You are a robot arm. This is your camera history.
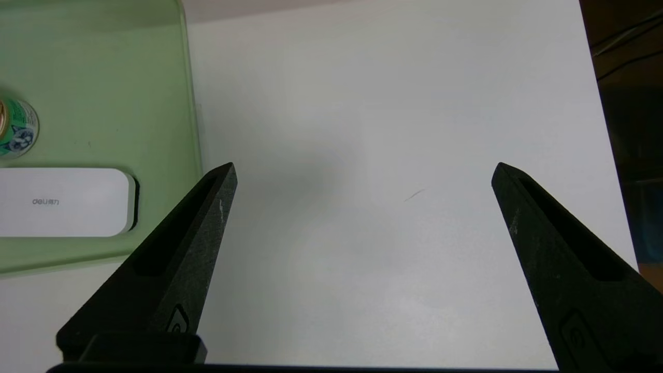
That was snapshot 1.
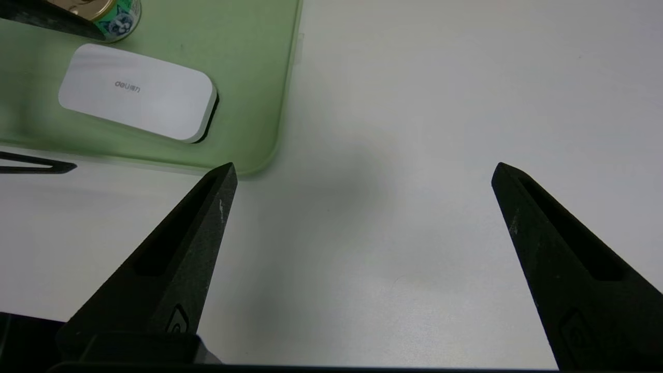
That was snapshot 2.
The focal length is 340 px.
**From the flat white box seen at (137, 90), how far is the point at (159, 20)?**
9.1 centimeters

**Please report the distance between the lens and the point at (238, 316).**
28.2 centimeters

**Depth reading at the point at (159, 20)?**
31.9 centimeters

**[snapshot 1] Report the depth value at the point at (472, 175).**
33.1 centimeters

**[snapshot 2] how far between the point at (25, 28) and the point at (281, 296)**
35.8 centimeters

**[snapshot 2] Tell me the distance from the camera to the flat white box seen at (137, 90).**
27.7 centimeters

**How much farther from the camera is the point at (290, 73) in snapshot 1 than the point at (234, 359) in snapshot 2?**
6.4 centimeters

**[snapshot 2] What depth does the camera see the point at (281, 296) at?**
28.2 centimeters

